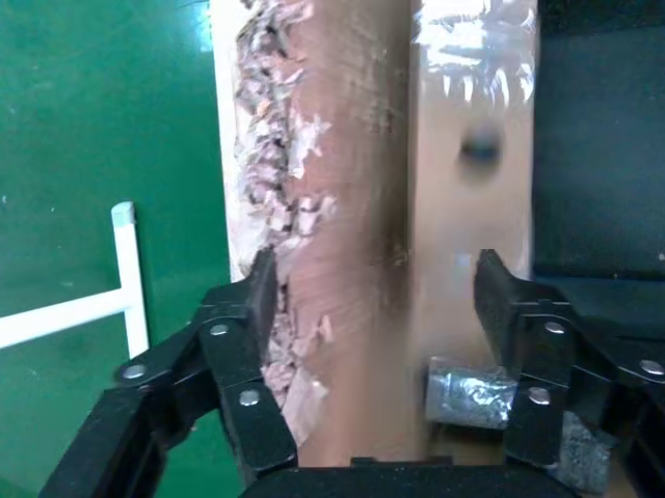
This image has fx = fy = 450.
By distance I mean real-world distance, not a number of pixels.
Distance (the spot at (204, 183), the spot at (171, 291)) = 11.3 cm.
Distance (the spot at (44, 242), the spot at (658, 218)) = 56.1 cm.
Distance (the spot at (616, 100), the spot at (118, 246)) = 43.6 cm.
range to the spot at (648, 173) = 30.7 cm.
more remote of the spot at (616, 100) and the spot at (204, 183) = The spot at (204, 183).
